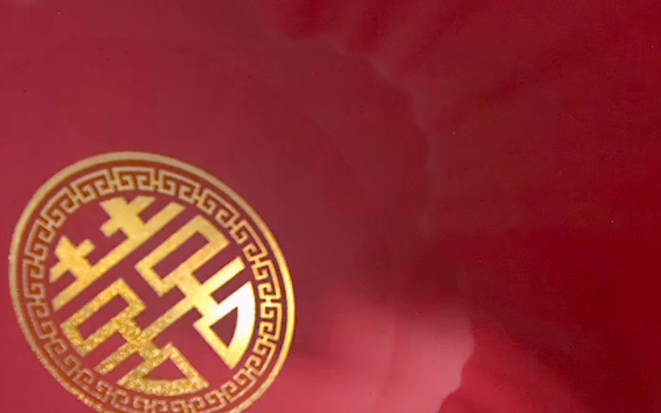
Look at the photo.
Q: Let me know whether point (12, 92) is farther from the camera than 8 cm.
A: Yep.
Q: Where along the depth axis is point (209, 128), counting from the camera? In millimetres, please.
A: I'd say 126 mm.
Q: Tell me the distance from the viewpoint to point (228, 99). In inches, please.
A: Around 4.9 in.
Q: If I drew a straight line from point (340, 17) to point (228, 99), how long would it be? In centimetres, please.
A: Around 2.9 cm, point to point.
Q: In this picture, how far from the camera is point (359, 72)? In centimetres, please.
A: Roughly 11.7 cm.
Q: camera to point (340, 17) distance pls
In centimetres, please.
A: 11.3 cm.
